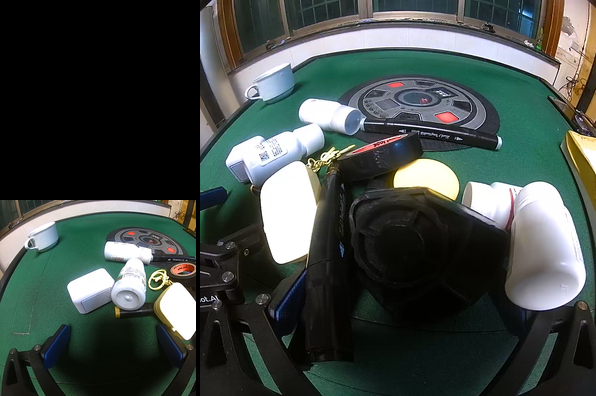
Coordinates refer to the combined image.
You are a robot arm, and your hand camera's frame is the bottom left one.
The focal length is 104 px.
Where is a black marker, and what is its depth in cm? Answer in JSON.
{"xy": [174, 259], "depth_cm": 17.8}
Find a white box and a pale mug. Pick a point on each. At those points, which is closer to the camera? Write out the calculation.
White box: at (91, 290), depth ~ 9.7 cm
Pale mug: at (43, 235), depth ~ 17.3 cm
Compare the depths: 9.7 < 17.3
Answer: white box
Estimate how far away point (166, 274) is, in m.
0.137
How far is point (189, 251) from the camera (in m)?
0.231
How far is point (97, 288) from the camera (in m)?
0.099
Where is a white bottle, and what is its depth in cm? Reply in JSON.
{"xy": [130, 289], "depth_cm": 9.0}
